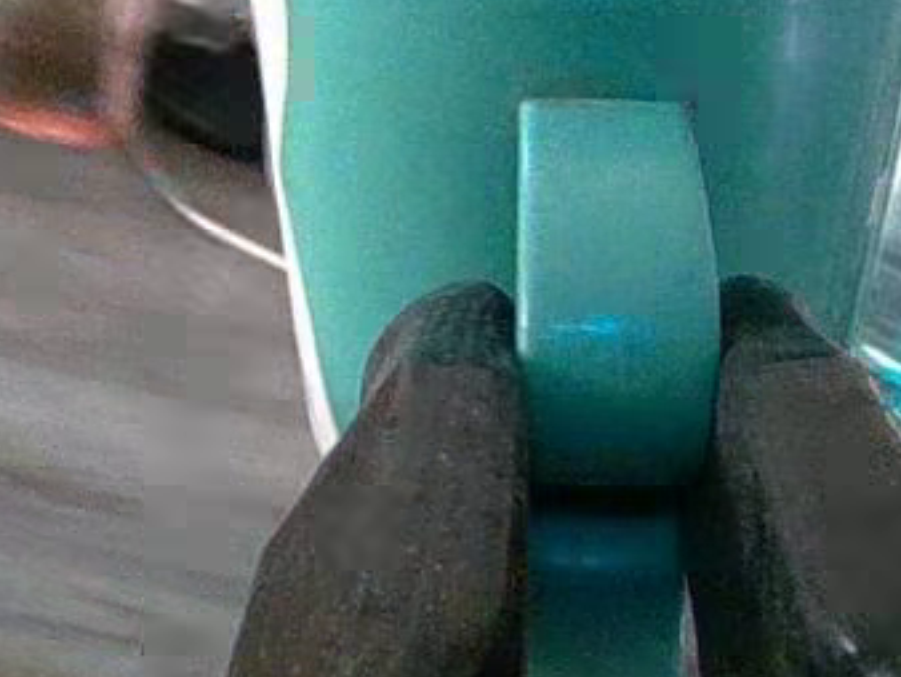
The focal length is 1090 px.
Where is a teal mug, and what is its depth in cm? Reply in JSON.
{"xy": [587, 73], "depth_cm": 9.6}
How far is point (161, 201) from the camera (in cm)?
50.6
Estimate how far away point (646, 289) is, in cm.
7.8
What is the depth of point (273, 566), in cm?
6.4
